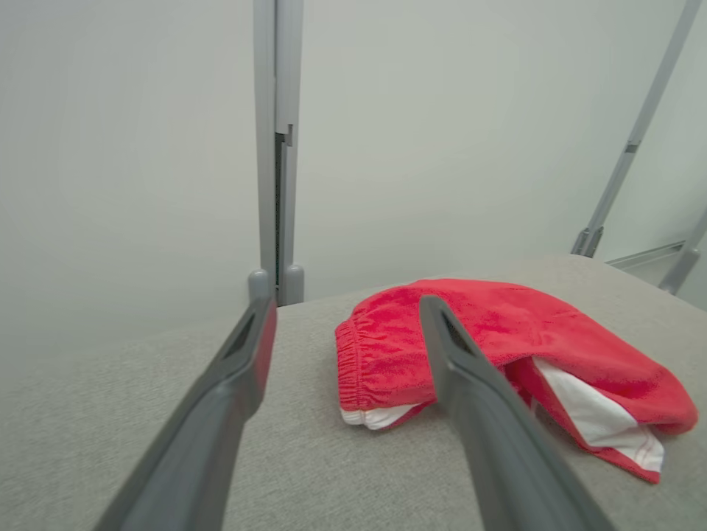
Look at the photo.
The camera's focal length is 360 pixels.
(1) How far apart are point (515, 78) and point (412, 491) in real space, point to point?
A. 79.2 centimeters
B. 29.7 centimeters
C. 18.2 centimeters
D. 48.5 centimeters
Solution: A
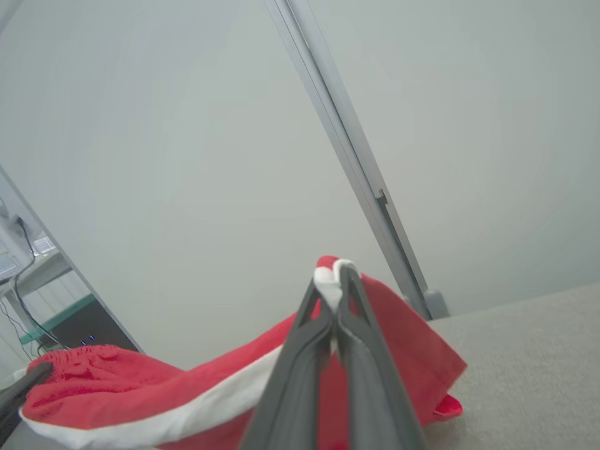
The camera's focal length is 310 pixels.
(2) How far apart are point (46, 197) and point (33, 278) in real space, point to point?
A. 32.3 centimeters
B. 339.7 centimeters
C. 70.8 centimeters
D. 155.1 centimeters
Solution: C
